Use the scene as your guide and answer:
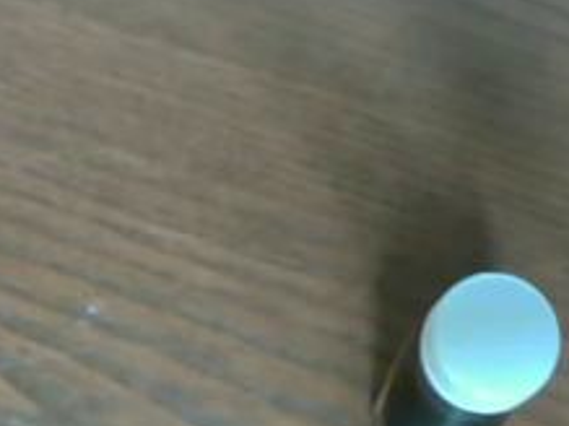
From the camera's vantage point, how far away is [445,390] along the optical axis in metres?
0.18

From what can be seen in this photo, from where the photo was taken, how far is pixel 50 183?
31.4 cm

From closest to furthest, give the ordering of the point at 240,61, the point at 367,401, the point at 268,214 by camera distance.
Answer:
the point at 367,401
the point at 268,214
the point at 240,61

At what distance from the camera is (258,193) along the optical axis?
1.023 ft

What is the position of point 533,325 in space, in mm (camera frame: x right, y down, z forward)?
(55, 25, 181)

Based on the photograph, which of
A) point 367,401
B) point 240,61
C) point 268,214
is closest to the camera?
point 367,401

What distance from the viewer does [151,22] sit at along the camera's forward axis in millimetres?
336

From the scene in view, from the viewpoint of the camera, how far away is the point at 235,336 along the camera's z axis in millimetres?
295

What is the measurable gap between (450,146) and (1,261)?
0.534ft

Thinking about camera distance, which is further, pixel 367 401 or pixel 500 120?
pixel 500 120

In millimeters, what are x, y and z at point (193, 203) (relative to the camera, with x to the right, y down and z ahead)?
(-31, -3, 311)

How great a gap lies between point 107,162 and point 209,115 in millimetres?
39

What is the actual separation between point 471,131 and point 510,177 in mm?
24

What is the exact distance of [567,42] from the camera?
0.33 m

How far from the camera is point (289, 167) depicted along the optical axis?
1.034 feet

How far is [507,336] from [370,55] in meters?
0.17

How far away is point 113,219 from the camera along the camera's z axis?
309 mm

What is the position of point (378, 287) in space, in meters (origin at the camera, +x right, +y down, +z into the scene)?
(0.034, 0.026, 0.299)

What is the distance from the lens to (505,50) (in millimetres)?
331

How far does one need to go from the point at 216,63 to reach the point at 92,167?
60 mm

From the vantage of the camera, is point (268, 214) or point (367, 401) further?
point (268, 214)

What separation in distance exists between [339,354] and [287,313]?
0.02 meters
